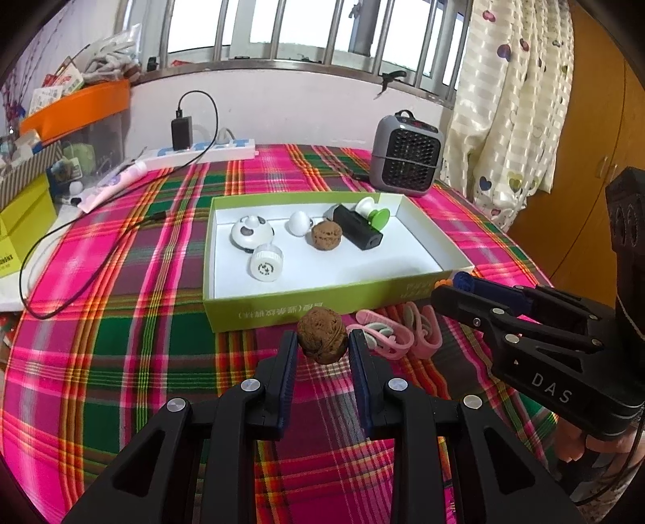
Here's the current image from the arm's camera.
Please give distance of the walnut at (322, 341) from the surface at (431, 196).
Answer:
42.4 centimetres
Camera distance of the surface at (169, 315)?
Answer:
16.9 centimetres
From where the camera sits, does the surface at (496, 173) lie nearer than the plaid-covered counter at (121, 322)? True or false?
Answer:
false
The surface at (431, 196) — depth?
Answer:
43.1 centimetres
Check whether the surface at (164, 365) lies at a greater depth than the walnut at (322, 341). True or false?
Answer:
true
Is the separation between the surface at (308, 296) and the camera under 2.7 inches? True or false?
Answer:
false
